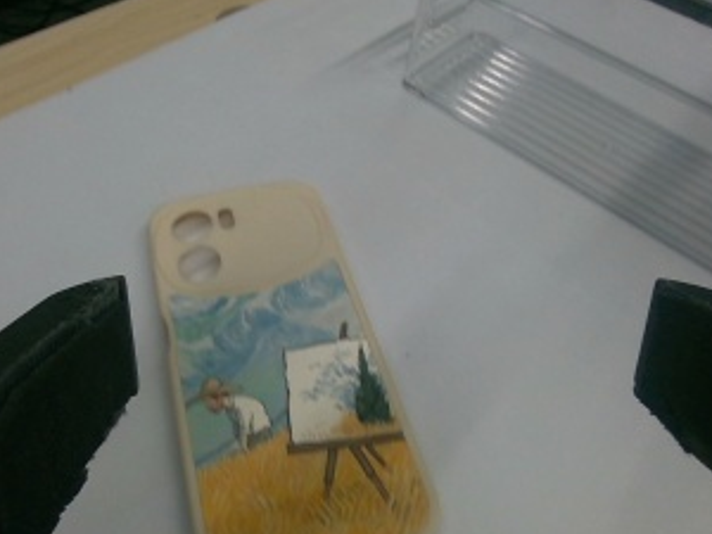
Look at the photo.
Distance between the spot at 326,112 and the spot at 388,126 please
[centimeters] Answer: 3.7 cm
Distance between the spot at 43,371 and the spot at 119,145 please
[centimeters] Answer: 23.8 cm
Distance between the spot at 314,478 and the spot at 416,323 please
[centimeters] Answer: 8.1 cm
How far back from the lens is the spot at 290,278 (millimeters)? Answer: 223 mm
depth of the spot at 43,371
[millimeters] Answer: 62 mm
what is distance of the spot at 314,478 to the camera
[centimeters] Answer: 17.8 cm
